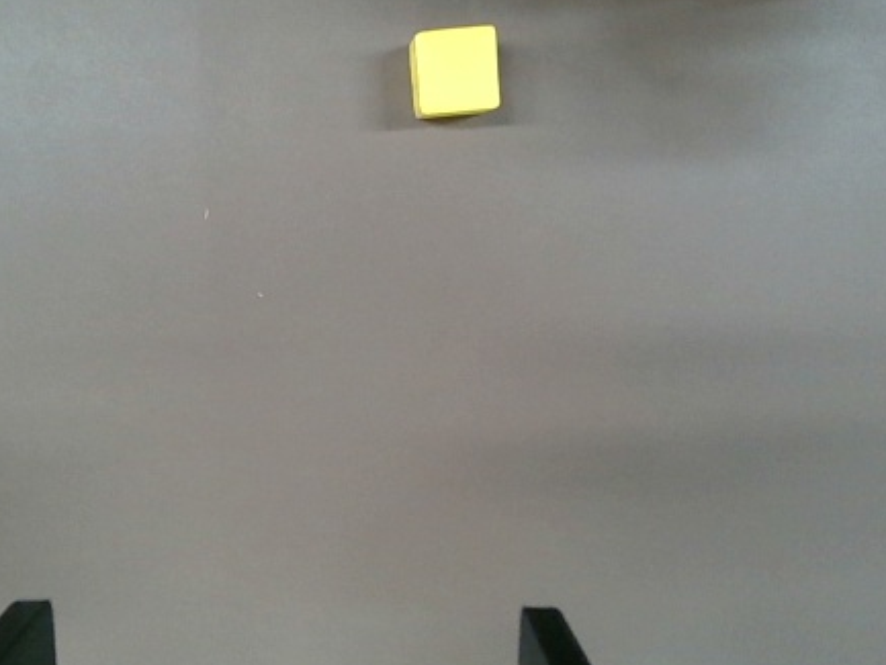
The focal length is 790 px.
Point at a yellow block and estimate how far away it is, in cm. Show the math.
Pixel: (453, 60)
Endpoints: (411, 76), (499, 68)
Size in the image = √((499 − 411)² + (76 − 68)²) = 88 px
Physical size ≈ 5.3 cm
Depth = focal length × physical size / size in the image = 790 × 5.3 / 88 = 47.6 cm
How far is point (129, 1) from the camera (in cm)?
52.8
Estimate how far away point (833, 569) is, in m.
0.606
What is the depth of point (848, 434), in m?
0.584
